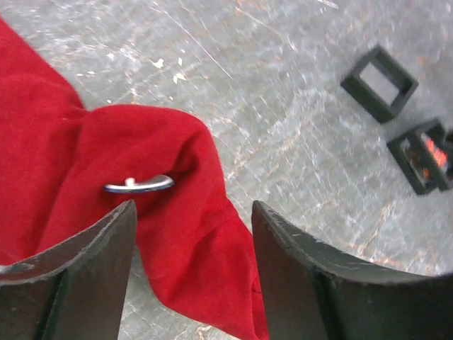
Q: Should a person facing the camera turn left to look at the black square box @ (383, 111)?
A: Yes.
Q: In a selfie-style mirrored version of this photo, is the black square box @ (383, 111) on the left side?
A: Yes.
